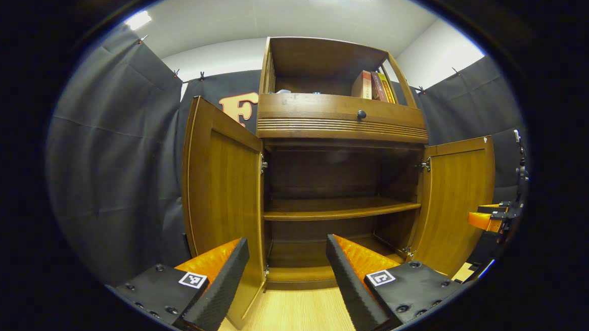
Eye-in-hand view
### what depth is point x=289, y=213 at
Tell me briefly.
The camera sees point x=289, y=213 at a depth of 46.0 centimetres.

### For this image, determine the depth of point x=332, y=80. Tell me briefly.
Point x=332, y=80 sits 83.1 centimetres from the camera.

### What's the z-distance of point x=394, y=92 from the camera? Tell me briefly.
The camera sees point x=394, y=92 at a depth of 57.9 centimetres.

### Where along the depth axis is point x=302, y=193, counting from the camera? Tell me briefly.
The distance from the camera to point x=302, y=193 is 75.5 centimetres.

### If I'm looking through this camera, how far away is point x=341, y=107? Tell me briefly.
Relative to the camera, point x=341, y=107 sits at a depth of 42.7 centimetres.

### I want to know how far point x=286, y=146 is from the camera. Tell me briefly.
From the lens, point x=286, y=146 is about 45.5 centimetres away.

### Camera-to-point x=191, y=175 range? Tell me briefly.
The z-distance from the camera to point x=191, y=175 is 14.4 centimetres.

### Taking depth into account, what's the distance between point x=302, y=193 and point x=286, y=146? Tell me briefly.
As the crow flies, point x=302, y=193 to point x=286, y=146 is 37.2 centimetres.

